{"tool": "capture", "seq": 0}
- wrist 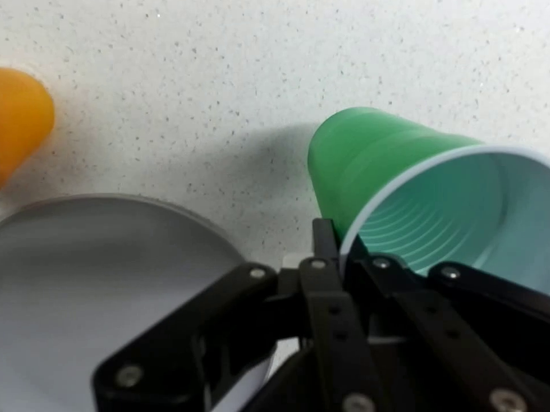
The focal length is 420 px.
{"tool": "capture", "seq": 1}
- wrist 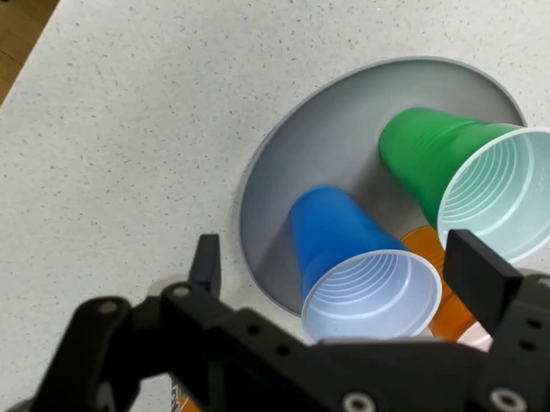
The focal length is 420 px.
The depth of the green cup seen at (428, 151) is 11 inches.
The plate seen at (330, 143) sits 13 inches from the camera.
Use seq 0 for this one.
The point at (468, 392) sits 3 inches from the camera.
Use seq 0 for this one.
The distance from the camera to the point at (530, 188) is 7 inches.
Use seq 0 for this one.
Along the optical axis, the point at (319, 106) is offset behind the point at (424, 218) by 3 inches.
